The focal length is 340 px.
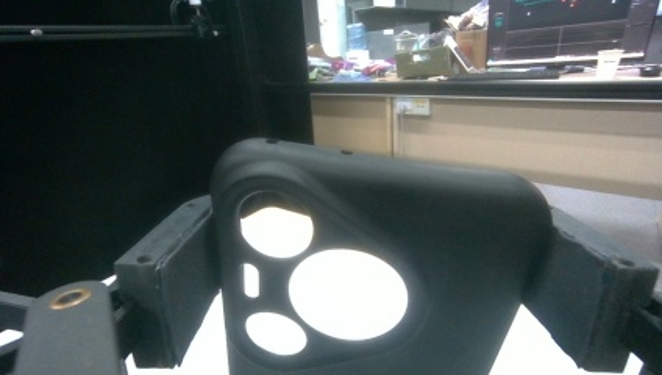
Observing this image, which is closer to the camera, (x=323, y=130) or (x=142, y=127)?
(x=142, y=127)

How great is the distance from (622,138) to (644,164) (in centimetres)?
12.7

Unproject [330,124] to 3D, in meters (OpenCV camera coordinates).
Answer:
(-0.004, -0.369, 1.959)

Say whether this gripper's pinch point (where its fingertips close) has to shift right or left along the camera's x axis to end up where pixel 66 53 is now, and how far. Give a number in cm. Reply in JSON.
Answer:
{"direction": "left", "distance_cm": 77.8}

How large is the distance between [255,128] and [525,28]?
1.33 metres

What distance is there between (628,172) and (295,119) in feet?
4.36

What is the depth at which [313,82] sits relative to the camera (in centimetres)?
134.1

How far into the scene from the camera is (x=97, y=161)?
42.04 inches

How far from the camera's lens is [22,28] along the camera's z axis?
2.888ft

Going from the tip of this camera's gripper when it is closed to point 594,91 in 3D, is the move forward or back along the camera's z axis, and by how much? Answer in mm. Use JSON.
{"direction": "forward", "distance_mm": 727}

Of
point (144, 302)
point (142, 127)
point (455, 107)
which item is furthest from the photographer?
point (455, 107)

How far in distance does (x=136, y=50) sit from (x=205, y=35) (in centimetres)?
25.4

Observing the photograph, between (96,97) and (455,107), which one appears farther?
(455,107)

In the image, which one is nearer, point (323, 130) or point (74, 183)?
point (74, 183)

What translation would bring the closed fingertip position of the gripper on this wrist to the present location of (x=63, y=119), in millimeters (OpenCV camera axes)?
(-783, -205, 862)

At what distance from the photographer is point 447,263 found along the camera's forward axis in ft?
0.25

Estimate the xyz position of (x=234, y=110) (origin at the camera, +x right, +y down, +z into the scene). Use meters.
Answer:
(-0.432, -0.352, 1.528)

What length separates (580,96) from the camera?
0.85m

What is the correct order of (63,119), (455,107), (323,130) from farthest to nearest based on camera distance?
(323,130), (455,107), (63,119)

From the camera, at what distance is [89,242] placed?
1077 mm

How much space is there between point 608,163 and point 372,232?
5.438 ft

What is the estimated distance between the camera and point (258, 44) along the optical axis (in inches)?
56.47

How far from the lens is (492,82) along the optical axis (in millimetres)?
963

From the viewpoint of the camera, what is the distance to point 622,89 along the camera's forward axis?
2.678 feet

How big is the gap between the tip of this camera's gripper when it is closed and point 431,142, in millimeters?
1652

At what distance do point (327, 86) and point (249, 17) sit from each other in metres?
0.45

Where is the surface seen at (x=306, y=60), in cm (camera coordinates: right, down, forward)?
(-9.7, -51.5, 136.4)
